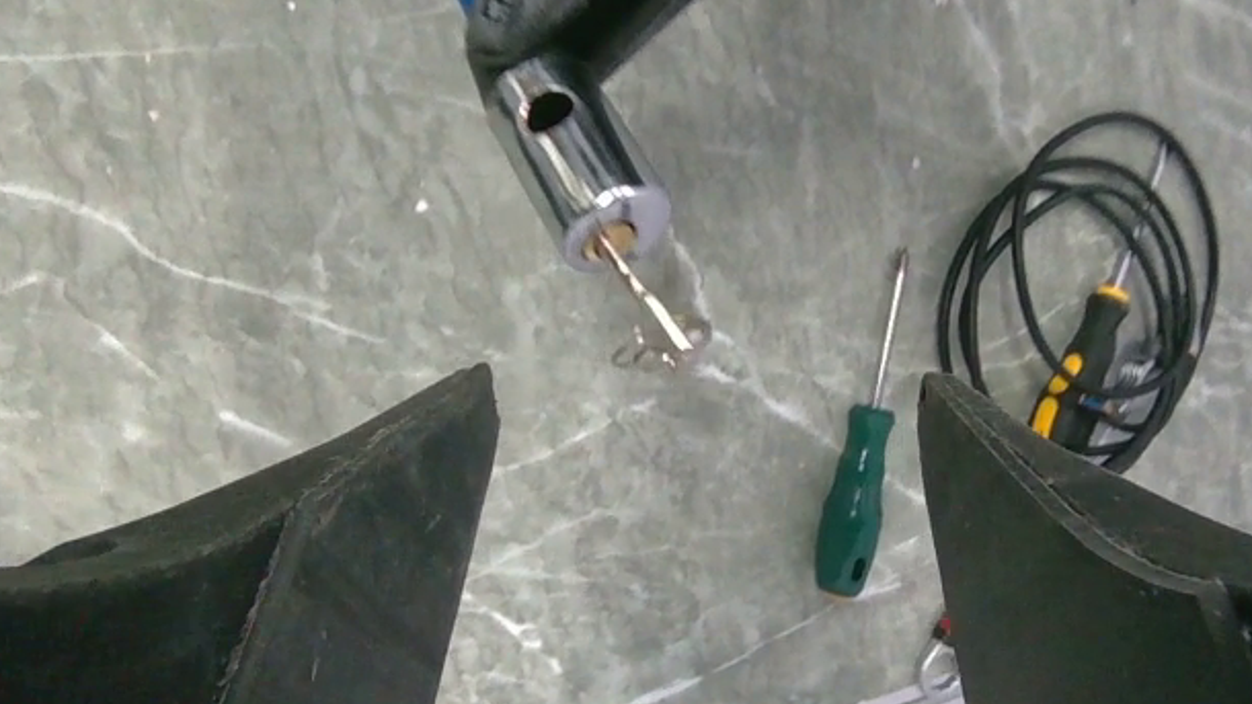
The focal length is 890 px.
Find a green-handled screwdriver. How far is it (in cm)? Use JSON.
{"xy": [850, 526], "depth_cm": 40.0}
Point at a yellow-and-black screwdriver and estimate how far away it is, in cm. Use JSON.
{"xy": [1103, 310], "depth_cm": 46.2}
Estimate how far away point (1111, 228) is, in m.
0.477
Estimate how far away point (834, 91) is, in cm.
39.6
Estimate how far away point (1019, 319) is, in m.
0.457
